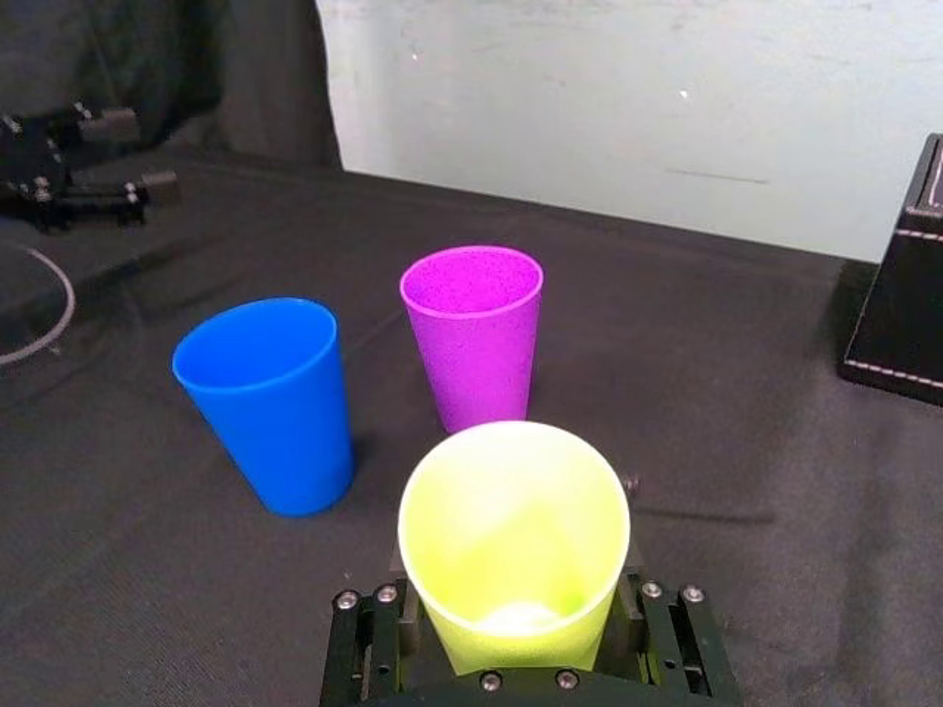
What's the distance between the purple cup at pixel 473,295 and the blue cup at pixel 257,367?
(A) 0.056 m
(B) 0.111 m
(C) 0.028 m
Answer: B
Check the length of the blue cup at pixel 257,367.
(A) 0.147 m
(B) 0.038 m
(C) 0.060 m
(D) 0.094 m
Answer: D
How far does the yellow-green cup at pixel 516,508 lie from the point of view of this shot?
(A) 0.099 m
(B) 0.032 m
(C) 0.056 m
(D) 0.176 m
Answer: D
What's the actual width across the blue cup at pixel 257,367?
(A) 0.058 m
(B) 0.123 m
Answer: A
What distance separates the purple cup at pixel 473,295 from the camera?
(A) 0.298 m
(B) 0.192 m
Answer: A
